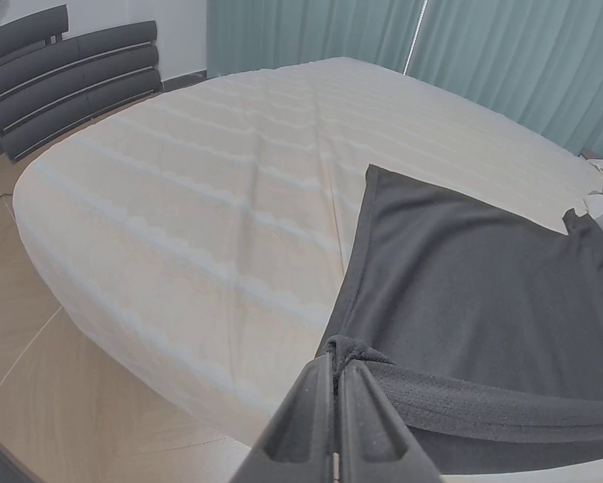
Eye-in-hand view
(1) The point at (282, 20) closer than 250 centimetres to the lens? (yes/no)
Solution: yes
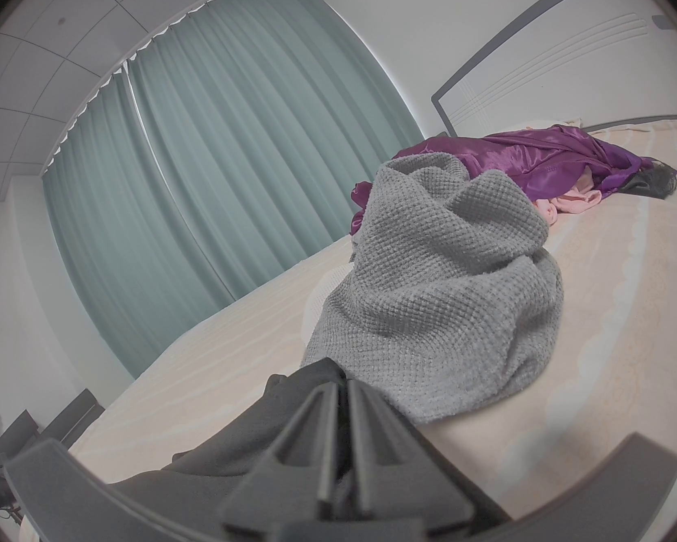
(2) The point at (508, 426) closer than 4 centimetres to the lens? (yes/no)
Solution: no
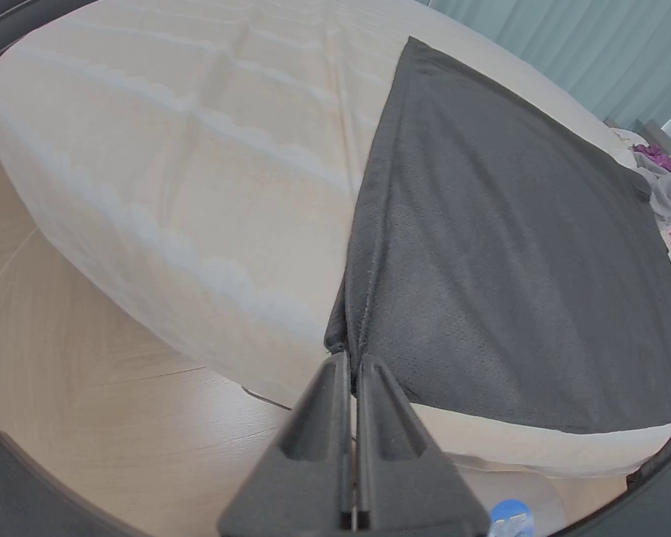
(3) The point at (427, 168) closer than 35 centimetres to the lens? (yes/no)
Solution: yes
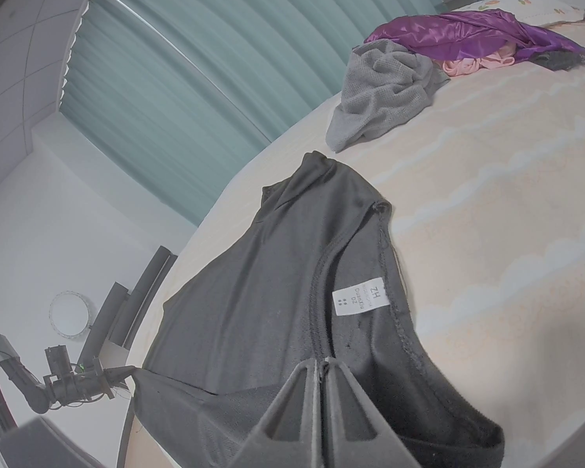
(4) The point at (261, 387) closer than 20 centimetres to the lens? (yes/no)
Solution: yes
